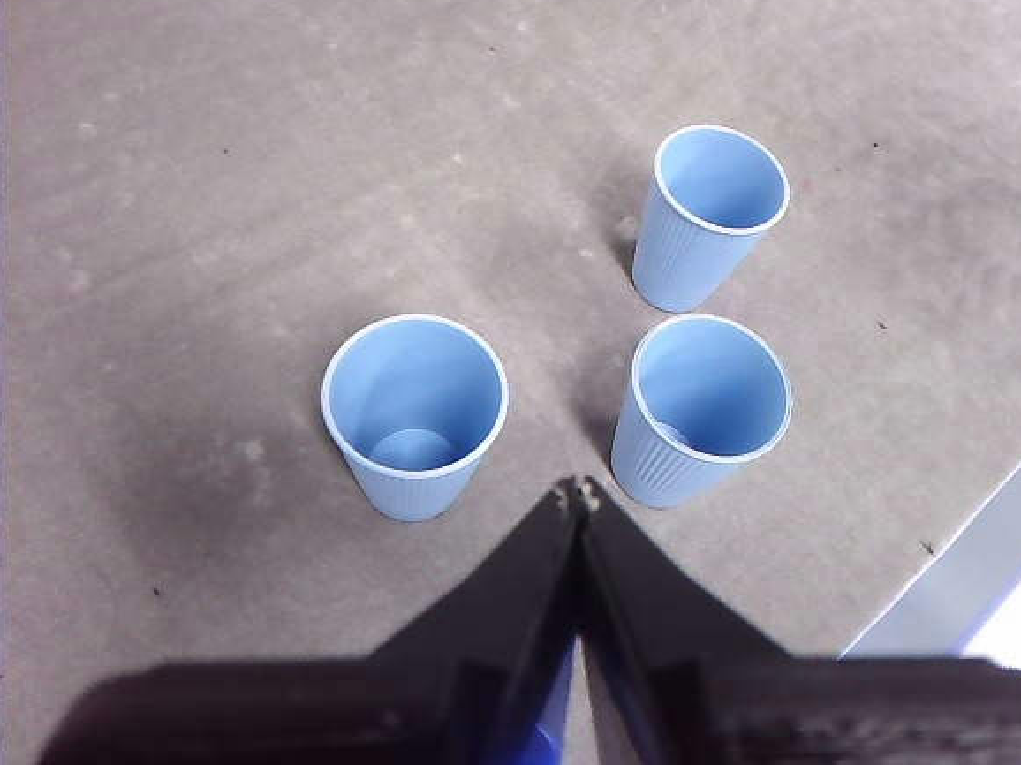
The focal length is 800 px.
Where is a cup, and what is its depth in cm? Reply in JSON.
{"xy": [718, 186], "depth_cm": 51.5}
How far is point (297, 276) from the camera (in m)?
0.513
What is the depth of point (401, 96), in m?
0.610
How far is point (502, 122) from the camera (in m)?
0.616
